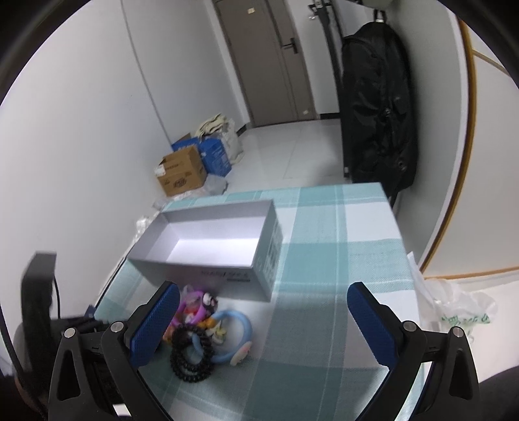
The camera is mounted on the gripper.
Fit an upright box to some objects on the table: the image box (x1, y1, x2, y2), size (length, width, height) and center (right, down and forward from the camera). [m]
white open box: [127, 200, 283, 301], [0.190, 0.105, 0.061], [-0.072, 0.047, 0.236] m

